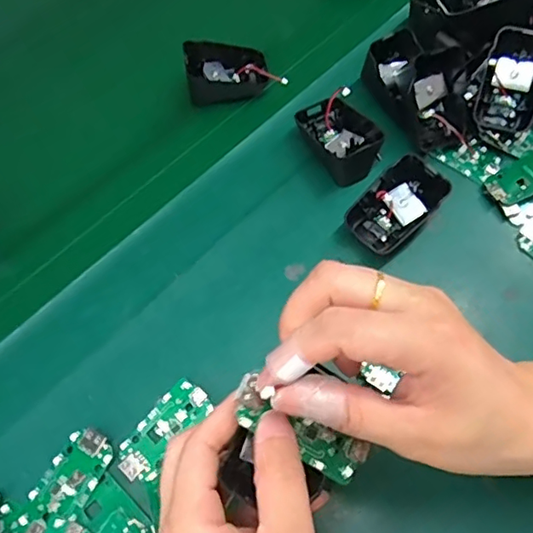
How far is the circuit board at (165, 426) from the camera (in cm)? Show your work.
Endpoints: (200, 387), (125, 476)
Physical size: about 7.1 cm
Size in pixels = sqrt((200 - 125)^2 + (476 - 387)^2) = 116 px
Focal length: about 540 px
Distance from the camera = focal length * physical size / size in pixels = 540 * 7.1 / 116 = 33.1 cm
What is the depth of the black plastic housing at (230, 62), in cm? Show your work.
Endpoints: (185, 69), (267, 69)
Physical size: about 6.9 cm
Size in pixels = 267 - 185 = 82 px
Distance from the camera = focal length * physical size / size in pixels = 540 * 6.9 / 82 = 45.4 cm
